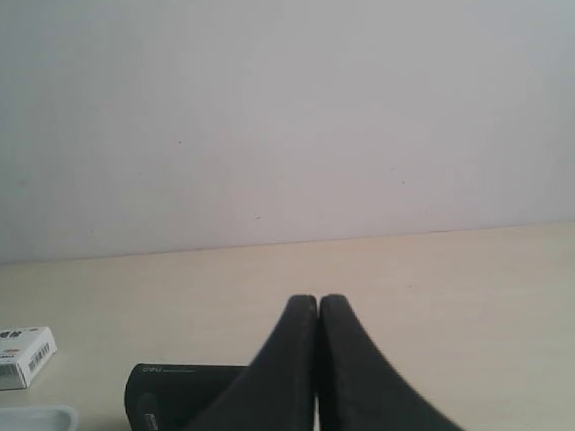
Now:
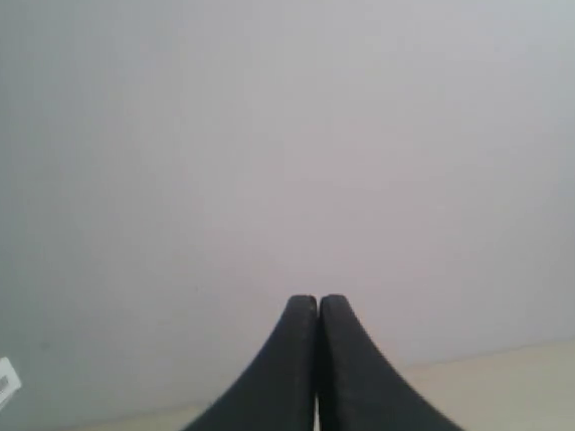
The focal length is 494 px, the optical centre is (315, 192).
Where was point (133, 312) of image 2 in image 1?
[111, 165]
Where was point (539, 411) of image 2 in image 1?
[505, 286]
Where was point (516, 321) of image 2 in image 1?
[495, 205]
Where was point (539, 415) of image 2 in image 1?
[505, 289]
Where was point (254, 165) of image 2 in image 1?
[245, 16]
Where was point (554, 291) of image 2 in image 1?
[538, 179]
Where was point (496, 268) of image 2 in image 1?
[485, 152]
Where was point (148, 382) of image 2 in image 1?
[127, 234]
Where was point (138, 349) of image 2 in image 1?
[117, 201]
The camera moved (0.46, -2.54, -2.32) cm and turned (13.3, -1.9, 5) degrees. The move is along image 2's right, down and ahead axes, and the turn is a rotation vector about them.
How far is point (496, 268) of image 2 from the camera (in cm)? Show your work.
Match in image 1: (485, 152)
Lens distortion: small
Without the rotation = (485, 152) rotated by (-13.3, 1.9, -5) degrees = (505, 252)
Disparity in y = 252 - 268 = -16 px
Pixels from centre = 252 - 192 = 60 px
Depth = (focal length × move down - pixels from centre × move ahead) / disparity = (494 × (-2.54) - 60 × (-2.32)) / (-16) = (-1254.76 - (-139.2)) / (-16) = -1115.56 / (-16) = 69.7 cm
